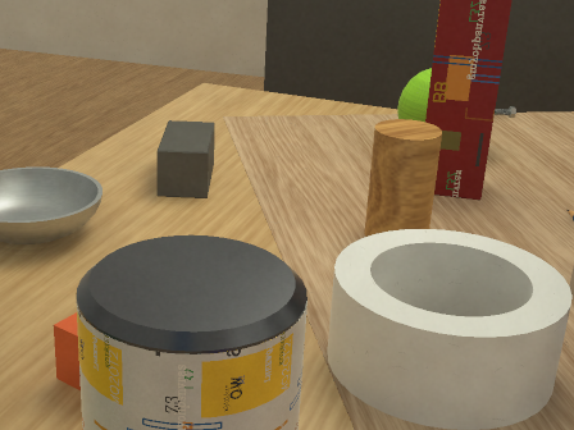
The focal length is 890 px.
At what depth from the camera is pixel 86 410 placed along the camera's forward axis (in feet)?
0.928

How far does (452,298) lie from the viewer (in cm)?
47.8

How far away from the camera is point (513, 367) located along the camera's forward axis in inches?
15.46

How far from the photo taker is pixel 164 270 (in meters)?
0.288

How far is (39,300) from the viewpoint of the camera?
0.485 metres

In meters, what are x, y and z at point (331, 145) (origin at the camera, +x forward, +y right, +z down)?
(0.750, 0.036, -0.058)

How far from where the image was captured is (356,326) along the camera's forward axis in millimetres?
408

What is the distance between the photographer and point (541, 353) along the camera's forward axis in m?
0.399

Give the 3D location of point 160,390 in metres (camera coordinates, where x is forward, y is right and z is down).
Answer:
(0.258, -0.037, 0.051)

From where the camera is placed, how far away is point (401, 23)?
1.047 metres

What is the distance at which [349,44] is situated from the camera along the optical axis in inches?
42.36

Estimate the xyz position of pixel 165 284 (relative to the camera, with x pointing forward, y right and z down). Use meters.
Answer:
(0.280, -0.038, 0.022)
